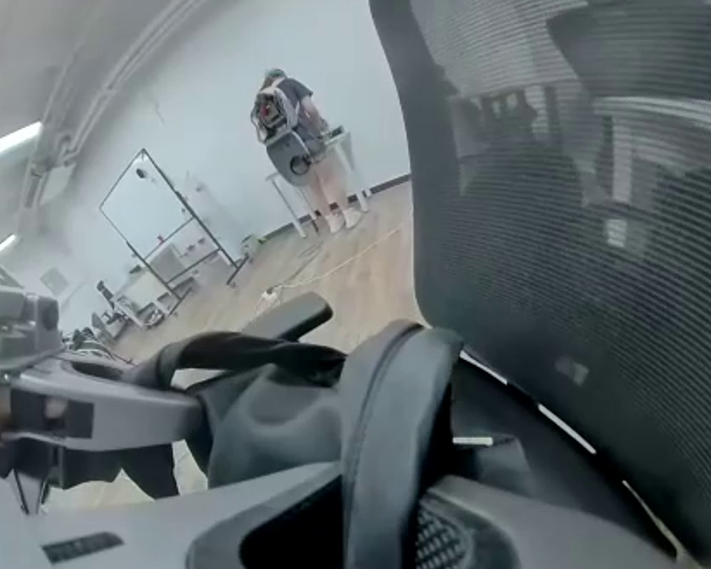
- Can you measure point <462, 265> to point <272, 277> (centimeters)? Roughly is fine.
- Approx. 224 centimeters.
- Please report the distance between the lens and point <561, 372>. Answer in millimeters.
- Approx. 194 millimeters.
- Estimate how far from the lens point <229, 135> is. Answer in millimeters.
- Approx. 2725 millimeters.
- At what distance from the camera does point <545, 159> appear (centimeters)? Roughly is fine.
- Approx. 16 centimeters.
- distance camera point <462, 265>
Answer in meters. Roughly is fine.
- Approx. 0.27 meters.
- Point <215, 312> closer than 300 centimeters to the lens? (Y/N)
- Y.
